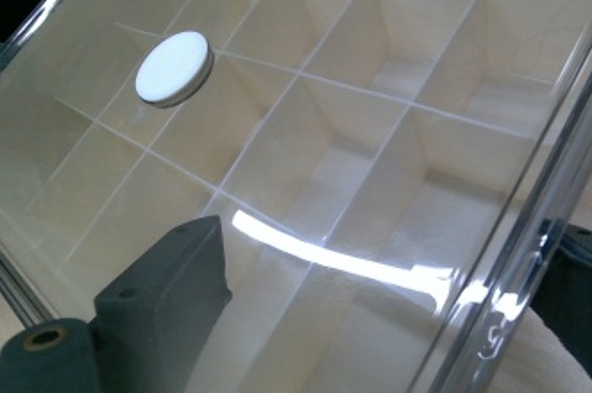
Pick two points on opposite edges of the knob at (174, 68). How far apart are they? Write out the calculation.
Real span ≈ 3.3 cm
Opposite edges: (143, 100), (204, 40)
Span in pixels = sqrt((204 - 143)^2 + (100 - 40)^2) = 86 px
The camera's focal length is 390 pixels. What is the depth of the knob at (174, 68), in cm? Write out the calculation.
Depth = focal length * real span / span in pixels = 390 * 3.3 / 86 = 15.0 cm
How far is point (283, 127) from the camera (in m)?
0.175
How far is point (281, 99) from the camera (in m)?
0.168
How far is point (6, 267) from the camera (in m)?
0.134
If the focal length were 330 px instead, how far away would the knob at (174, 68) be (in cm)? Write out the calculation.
Depth = focal length * real span / span in pixels = 330 * 3.3 / 86 = 12.7 cm
